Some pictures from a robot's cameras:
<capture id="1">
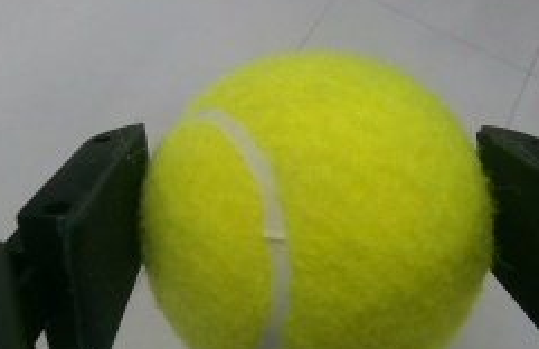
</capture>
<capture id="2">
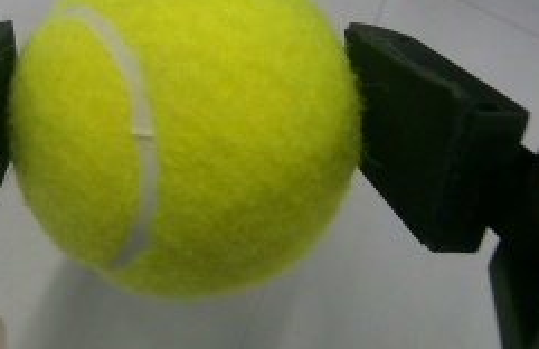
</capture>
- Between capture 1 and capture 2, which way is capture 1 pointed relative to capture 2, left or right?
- left
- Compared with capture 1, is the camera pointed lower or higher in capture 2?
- lower
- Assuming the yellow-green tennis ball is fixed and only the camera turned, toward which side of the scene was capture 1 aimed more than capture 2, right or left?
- left
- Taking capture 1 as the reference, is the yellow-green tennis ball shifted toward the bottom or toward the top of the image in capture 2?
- toward the top
